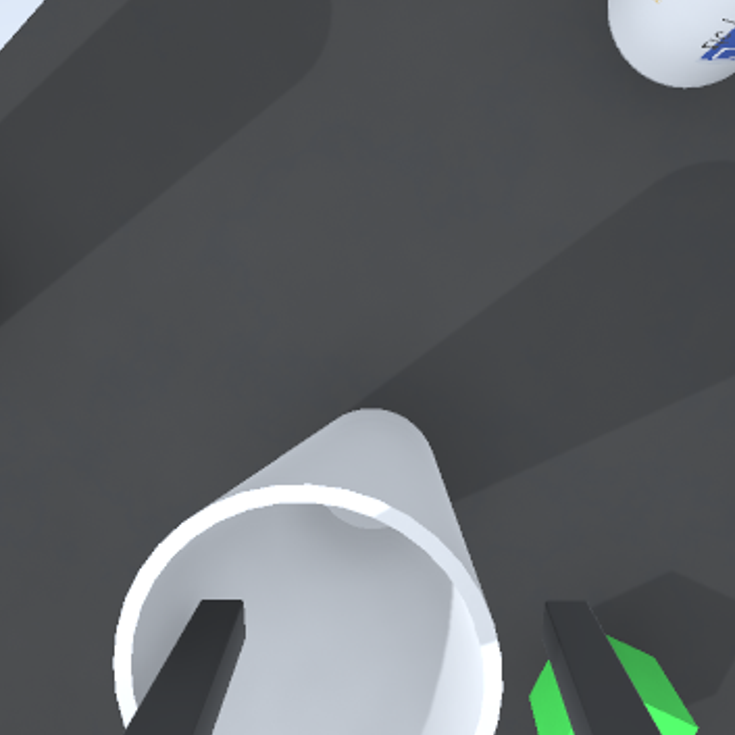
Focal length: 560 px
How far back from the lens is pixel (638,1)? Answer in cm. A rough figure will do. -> Approximately 15 cm
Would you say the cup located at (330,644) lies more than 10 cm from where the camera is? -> Yes
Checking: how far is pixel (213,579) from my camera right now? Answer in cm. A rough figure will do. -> Approximately 13 cm
